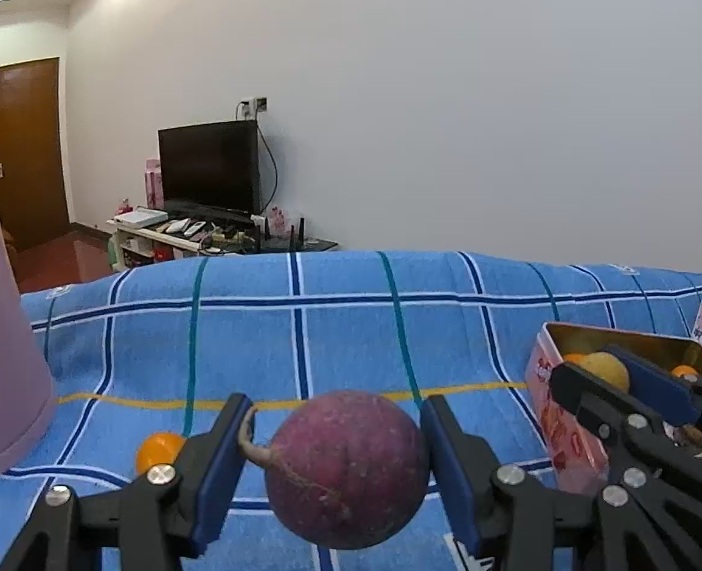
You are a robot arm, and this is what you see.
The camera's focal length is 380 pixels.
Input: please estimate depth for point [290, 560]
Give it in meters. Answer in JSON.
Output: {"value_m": 0.135}
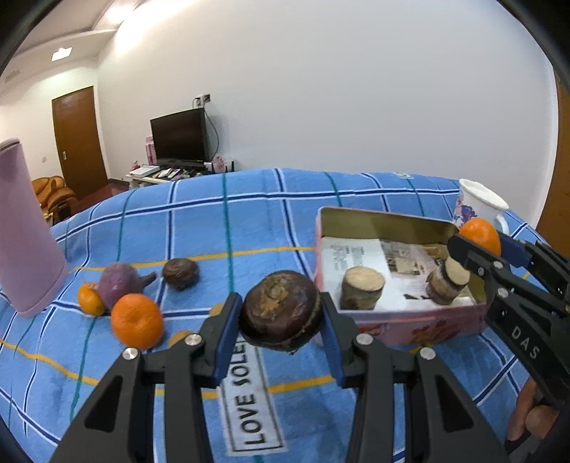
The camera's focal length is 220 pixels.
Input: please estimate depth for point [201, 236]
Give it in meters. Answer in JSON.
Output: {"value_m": 0.261}
